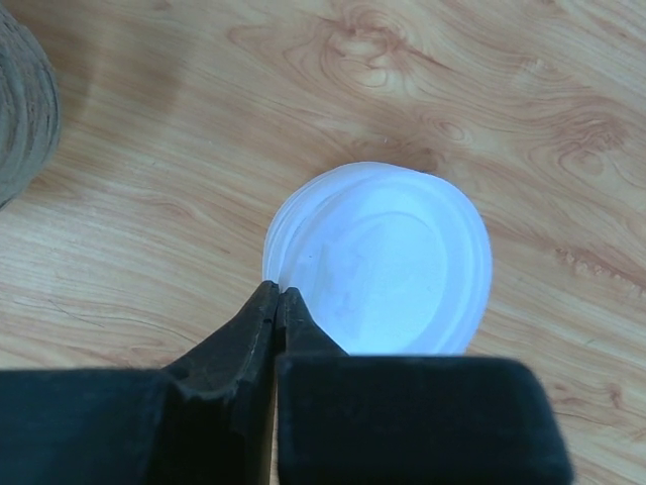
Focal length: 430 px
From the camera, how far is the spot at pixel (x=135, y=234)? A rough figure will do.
20 cm

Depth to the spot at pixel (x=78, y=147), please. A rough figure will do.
18 cm

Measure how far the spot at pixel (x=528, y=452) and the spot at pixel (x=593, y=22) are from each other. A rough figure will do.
23 cm

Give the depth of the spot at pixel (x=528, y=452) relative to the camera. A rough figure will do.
3 cm

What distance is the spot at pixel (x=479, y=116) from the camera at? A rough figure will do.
20 cm

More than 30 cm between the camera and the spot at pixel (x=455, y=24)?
No

